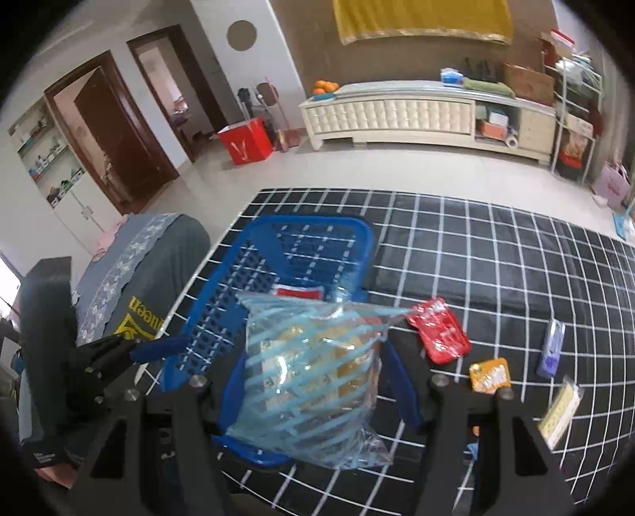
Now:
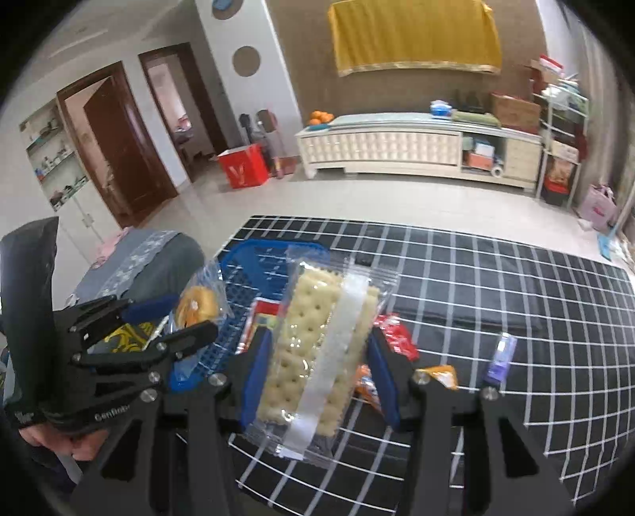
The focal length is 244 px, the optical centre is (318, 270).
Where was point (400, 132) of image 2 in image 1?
[410, 99]
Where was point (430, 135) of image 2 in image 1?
[442, 103]
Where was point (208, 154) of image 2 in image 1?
[208, 133]
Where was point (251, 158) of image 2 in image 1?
[253, 133]
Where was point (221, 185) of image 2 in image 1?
[223, 162]
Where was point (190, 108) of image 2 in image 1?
[186, 90]
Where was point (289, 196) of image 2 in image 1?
[296, 169]
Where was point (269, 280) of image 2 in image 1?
[289, 262]
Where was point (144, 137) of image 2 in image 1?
[140, 123]
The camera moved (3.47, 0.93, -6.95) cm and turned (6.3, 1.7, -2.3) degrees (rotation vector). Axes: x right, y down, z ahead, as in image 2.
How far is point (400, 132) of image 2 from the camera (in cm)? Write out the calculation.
Match in image 1: (410, 99)
Lens distortion: too large to triangulate
Depth: about 130.5 cm
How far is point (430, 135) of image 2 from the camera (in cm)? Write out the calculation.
Match in image 1: (442, 103)
Lens distortion: too large to triangulate
Depth: about 123.5 cm
